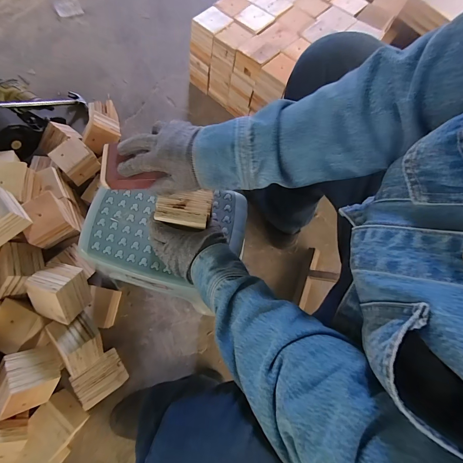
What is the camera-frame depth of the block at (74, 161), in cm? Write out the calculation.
Edges: (59, 144), (92, 178)
Actual size across the line of sight ≈ 13.7 cm
Size in pixels = √((92 - 59)² + (178 - 144)²) = 47 px
Focal length ≈ 280 px
Depth = focal length × actual size / size in pixels = 280 × 13.7 / 47 = 81.6 cm
